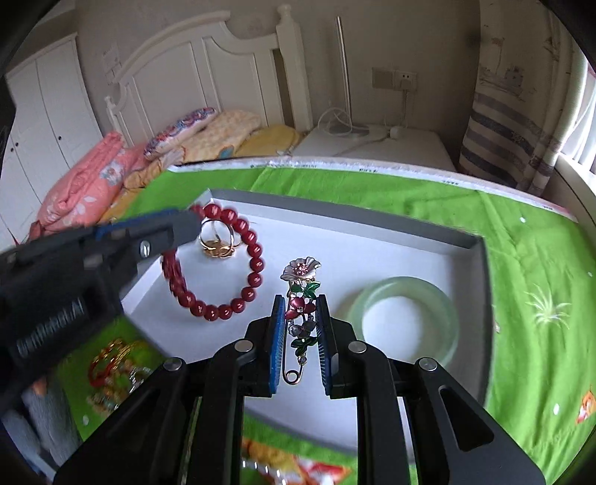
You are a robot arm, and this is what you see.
Operator: Report the depth value at the point at (x=112, y=186).
Robot: ~0.767 meters.
Operator: Looking at this photo, what's the depth of the point at (x=317, y=245)?
Robot: ~0.205 meters.
Operator: Looking at this photo, is the point at (x=384, y=199) or the point at (x=456, y=279) farther from where the picture was taken?
Robot: The point at (x=384, y=199).
Operator: how far the point at (x=335, y=390) from the point at (x=112, y=186)
Robot: ~1.167 meters.
Operator: For this image, determine the depth of the point at (x=437, y=219).
Robot: ~0.210 meters.
Operator: Answer this for the image: the point at (x=335, y=390) closer to the camera than the point at (x=428, y=273)? (Y/N)
Robot: Y.
Operator: How distant is the point at (x=384, y=199) from the point at (x=317, y=245)?
Robot: ~0.101 meters.
